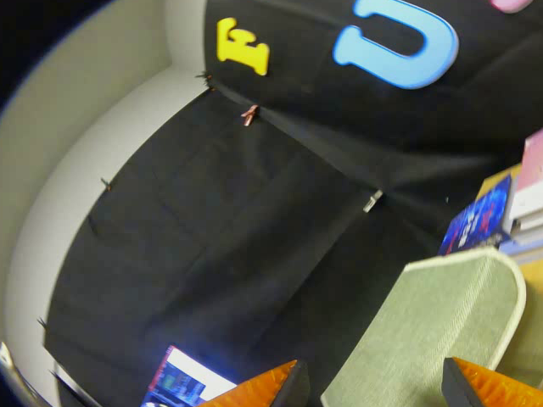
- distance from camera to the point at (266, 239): 108 cm
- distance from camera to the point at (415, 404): 14 cm
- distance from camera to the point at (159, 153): 139 cm
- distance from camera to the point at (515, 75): 38 cm
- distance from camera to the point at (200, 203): 120 cm
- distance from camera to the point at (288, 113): 125 cm
